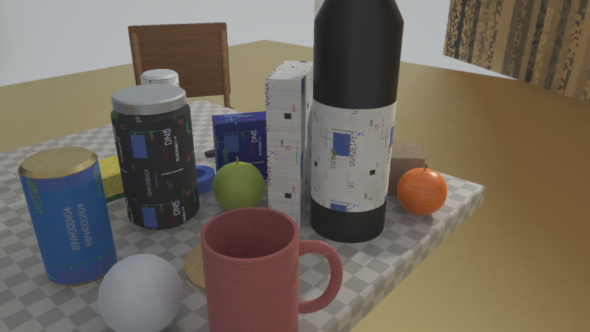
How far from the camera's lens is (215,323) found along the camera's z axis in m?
0.350

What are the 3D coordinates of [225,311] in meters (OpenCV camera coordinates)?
(-0.051, 0.106, 0.336)

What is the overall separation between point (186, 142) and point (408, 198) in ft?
0.872

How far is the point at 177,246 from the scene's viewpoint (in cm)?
50.4

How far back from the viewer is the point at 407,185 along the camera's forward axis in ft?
1.788

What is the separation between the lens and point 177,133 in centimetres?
49.5

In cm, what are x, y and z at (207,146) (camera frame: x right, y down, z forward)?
(-14.7, -3.2, 76.6)

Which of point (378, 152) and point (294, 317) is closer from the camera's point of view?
point (294, 317)

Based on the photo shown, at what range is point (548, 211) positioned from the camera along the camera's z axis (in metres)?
2.218

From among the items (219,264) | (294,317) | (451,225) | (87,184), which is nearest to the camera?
(219,264)

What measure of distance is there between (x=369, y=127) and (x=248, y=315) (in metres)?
0.219

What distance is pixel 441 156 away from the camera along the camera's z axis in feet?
9.269

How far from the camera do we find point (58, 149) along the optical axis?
436mm

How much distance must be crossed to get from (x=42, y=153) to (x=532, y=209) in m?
2.298

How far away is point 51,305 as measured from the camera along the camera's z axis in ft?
1.371

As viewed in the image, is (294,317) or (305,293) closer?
(294,317)

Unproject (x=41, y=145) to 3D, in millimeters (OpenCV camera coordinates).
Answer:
(-425, -34, 767)

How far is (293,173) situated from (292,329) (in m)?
0.189

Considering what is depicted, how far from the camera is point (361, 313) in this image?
438 millimetres

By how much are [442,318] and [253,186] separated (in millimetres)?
1262

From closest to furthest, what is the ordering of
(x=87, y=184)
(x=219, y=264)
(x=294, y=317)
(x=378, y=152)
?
(x=219, y=264), (x=294, y=317), (x=87, y=184), (x=378, y=152)

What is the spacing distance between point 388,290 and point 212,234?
209mm

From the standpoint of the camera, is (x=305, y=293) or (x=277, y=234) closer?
(x=277, y=234)
